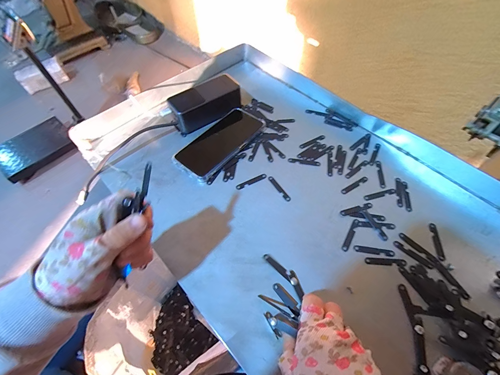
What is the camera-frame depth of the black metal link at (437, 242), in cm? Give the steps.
Edges: (431, 222), (442, 261)
Physical size across the line of sight: about 5.4 cm
Size in pixels = sqrt((442 - 431)^2 + (261 - 222)^2) = 41 px
Focal length: about 250 px
Distance from the camera = focal length * physical size / size in pixels = 250 * 5.4 / 41 = 32.9 cm
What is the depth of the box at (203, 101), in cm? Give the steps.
Edges: (174, 118), (240, 88)
Physical size across the line of sight: about 13.3 cm
Size in pixels = sqrt((240 - 174)^2 + (118 - 88)^2) = 72 px
Distance from the camera = focal length * physical size / size in pixels = 250 * 13.3 / 72 = 46.2 cm
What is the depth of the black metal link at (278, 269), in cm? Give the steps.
Edges: (264, 254), (290, 277)
Physical size across the line of sight: about 4.4 cm
Size in pixels = sqrt((290 - 264)^2 + (277 - 254)^2) = 35 px
Distance from the camera = focal length * physical size / size in pixels = 250 * 4.4 / 35 = 31.4 cm
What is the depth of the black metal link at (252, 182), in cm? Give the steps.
Edges: (236, 188), (266, 175)
Physical size across the line of sight: about 5.2 cm
Size in pixels = sqrt((266 - 236)^2 + (188 - 175)^2) = 33 px
Distance from the camera = focal length * physical size / size in pixels = 250 * 5.2 / 33 = 39.4 cm
